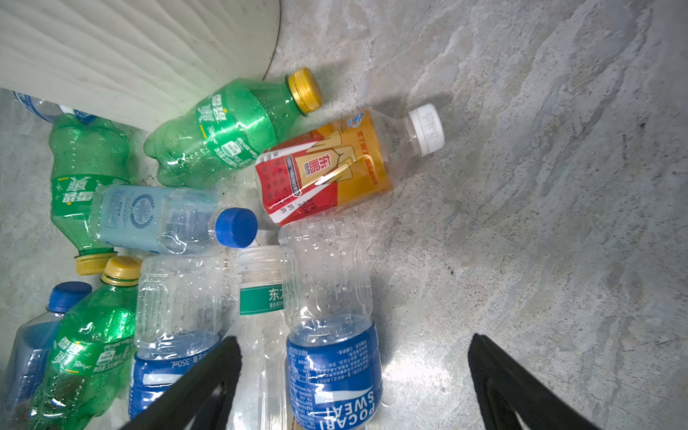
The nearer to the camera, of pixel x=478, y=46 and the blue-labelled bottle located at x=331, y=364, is the blue-labelled bottle located at x=331, y=364.
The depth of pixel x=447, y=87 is 19.6 cm.
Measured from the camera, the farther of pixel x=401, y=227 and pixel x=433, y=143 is pixel x=401, y=227.
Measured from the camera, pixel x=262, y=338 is 18.1 cm away.
